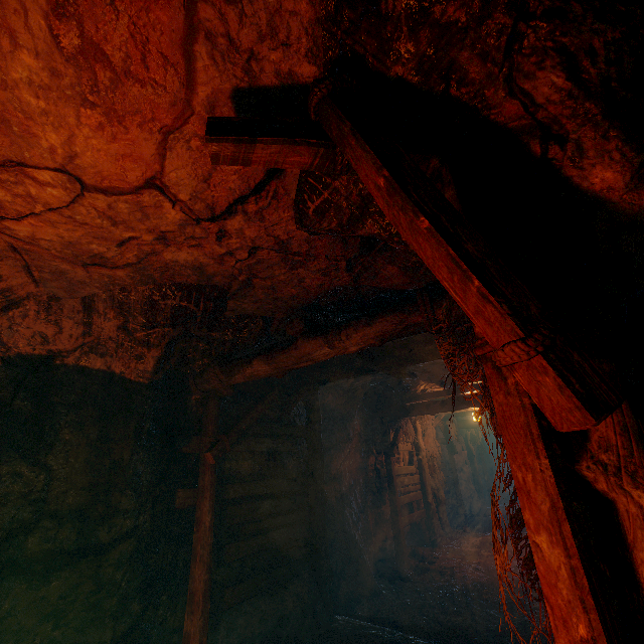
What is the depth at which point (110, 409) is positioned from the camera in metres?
4.07

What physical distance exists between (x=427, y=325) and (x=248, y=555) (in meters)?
4.63

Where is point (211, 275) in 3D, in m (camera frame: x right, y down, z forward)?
(-1.25, -0.53, 3.65)

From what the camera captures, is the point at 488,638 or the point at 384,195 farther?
the point at 488,638

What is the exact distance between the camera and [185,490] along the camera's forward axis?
447cm

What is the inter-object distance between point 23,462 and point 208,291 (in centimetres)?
263

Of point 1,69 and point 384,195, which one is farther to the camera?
point 1,69

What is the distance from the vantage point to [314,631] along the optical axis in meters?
5.20

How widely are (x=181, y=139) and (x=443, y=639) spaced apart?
7.54 metres

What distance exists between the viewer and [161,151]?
2.10 meters

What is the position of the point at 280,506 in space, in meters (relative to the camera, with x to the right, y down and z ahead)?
(-0.75, 3.31, 5.77)

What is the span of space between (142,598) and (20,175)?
4922 millimetres

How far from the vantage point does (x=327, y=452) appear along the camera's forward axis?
775 cm

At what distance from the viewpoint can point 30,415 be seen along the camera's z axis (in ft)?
11.6

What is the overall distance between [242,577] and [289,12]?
6826 millimetres

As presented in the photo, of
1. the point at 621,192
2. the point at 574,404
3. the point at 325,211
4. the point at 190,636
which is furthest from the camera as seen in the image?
the point at 190,636

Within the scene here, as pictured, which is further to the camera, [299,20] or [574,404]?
[299,20]

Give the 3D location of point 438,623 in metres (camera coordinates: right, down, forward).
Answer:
(1.98, 5.14, 5.50)

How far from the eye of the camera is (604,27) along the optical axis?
121 centimetres

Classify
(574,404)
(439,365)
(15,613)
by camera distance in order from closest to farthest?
(574,404) → (15,613) → (439,365)

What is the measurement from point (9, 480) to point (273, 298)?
3.32 metres

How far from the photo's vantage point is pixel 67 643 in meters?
3.61

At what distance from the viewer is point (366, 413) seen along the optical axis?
31.8 feet
